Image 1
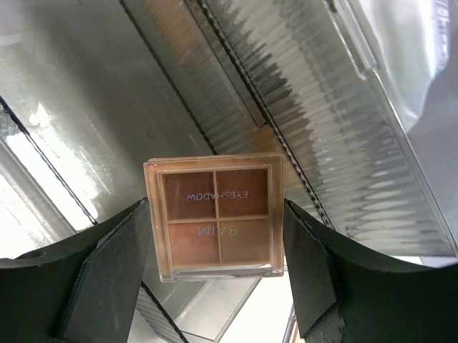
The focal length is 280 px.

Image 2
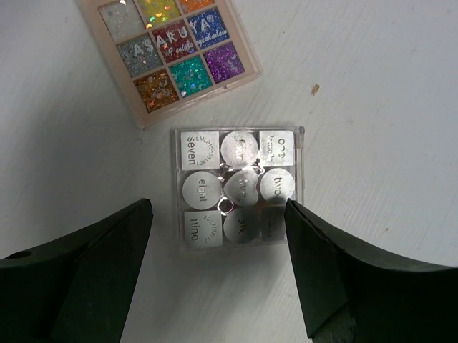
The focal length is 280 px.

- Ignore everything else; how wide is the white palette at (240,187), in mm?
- Around 71 millimetres
